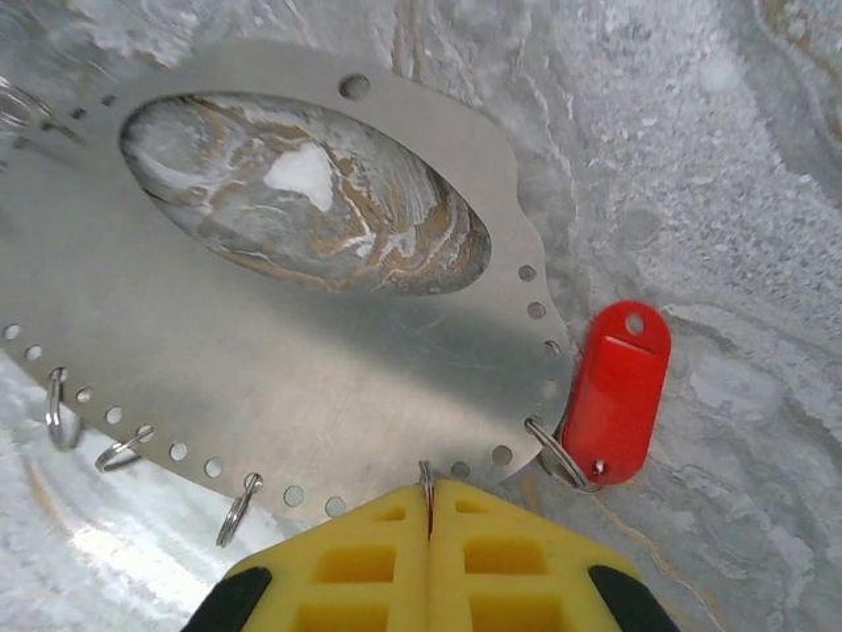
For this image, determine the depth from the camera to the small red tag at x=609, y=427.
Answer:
The depth of the small red tag at x=609, y=427 is 129 millimetres.
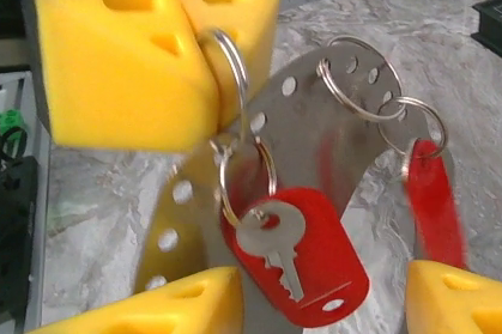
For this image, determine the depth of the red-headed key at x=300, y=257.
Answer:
The depth of the red-headed key at x=300, y=257 is 99 millimetres.
